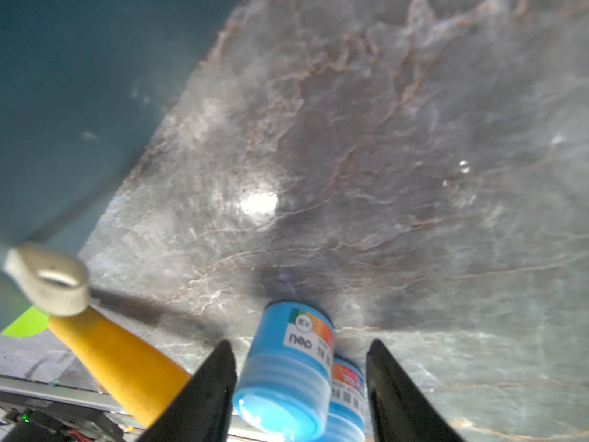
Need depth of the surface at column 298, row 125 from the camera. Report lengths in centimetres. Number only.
6.7

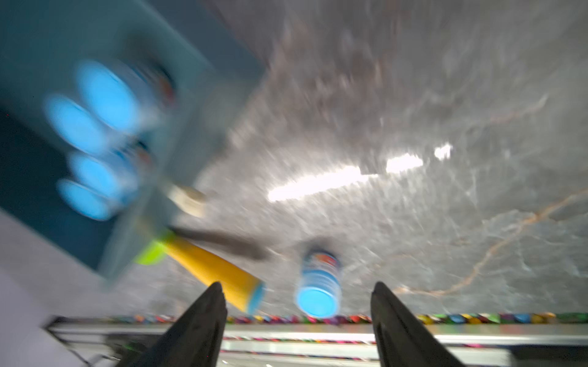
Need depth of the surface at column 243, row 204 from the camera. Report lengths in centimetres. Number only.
17.4

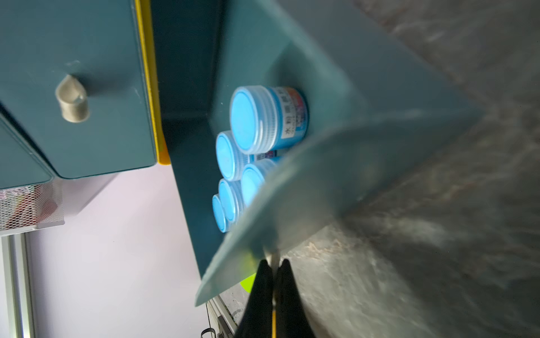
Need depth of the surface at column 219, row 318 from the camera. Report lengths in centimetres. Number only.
42.3

